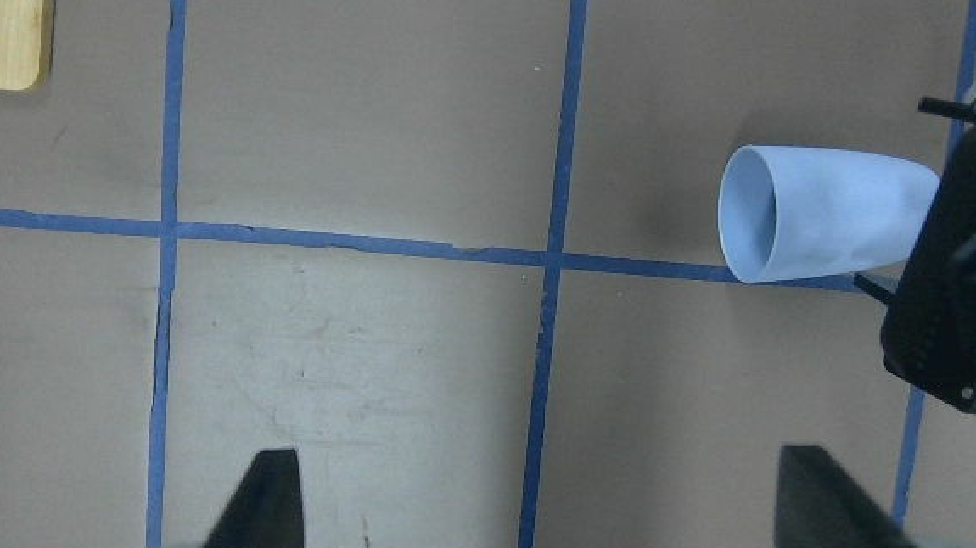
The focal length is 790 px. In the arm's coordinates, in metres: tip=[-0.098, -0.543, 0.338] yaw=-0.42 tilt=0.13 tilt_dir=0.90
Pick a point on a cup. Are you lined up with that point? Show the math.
Cup: at (803, 211)
Where the gripper would land: (496, 288)
Error right in the image ≈ 0.160 m
Error up in the image ≈ 0.045 m
Image right, in the arm's axes = (cos(yaw), sin(yaw)) = (cos(-0.42), sin(-0.42)) = (0.913, -0.408)
Image up, in the arm's axes = (-sin(yaw), cos(yaw)) = (0.408, 0.913)
Move = error right × image right + error up × image up = 0.160 × (0.913, -0.408) + 0.045 × (0.408, 0.913) = (0.164, -0.024) m
Target = tip + move = (-0.098, -0.543) + (0.164, -0.024) = (0.066, -0.567) m
Length of the move = √(0.164² + (-0.024)²) = 0.166 m
Lined up (within 0.02 m)? 0.166 ≥ 0.02, so no
